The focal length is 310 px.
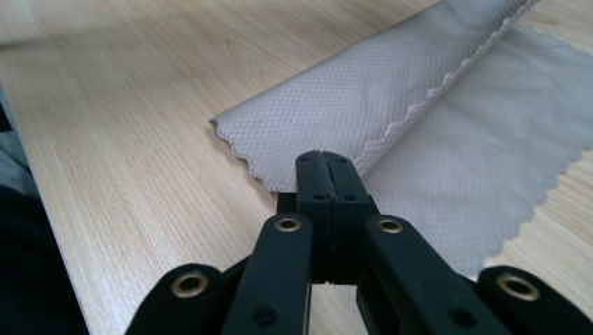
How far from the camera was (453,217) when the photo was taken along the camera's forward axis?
0.462ft

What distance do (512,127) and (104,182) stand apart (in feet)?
0.735

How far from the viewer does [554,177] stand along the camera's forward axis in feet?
0.507

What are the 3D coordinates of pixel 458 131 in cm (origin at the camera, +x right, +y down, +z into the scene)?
(9.2, -2.0, 17.2)

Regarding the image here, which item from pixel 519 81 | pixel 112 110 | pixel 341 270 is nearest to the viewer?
pixel 341 270

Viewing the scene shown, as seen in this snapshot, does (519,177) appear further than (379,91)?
No

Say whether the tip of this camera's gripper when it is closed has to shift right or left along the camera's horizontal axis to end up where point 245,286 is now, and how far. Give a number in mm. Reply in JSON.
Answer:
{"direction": "left", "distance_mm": 18}

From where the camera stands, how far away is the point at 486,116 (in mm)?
180

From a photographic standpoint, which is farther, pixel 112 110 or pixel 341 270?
pixel 112 110

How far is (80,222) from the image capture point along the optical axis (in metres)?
0.137

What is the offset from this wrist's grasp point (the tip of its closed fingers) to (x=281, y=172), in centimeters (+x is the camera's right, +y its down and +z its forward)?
(-1.6, -0.4, 3.6)

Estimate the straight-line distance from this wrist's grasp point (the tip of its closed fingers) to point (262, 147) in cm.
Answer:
5.5

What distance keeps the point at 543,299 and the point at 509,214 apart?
107 millimetres

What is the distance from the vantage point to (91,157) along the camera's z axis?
0.521 ft

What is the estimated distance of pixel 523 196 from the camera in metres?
0.148

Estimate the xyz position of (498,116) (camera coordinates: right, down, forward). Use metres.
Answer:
(0.121, -0.030, 0.180)

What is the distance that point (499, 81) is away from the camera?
0.656 ft

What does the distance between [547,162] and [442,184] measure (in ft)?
0.204

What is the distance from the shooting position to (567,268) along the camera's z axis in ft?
0.418

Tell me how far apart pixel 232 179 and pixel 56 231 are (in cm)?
8.0

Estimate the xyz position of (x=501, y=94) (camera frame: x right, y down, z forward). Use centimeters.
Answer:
(13.1, -4.7, 19.2)

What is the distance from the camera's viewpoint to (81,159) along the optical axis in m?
0.158

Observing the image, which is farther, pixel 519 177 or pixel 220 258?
pixel 519 177

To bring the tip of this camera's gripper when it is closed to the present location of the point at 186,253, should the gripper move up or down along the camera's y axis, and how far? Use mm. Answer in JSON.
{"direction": "down", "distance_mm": 30}

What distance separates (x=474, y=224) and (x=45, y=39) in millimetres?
302

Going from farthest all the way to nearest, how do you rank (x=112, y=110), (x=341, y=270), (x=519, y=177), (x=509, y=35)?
(x=509, y=35), (x=112, y=110), (x=519, y=177), (x=341, y=270)
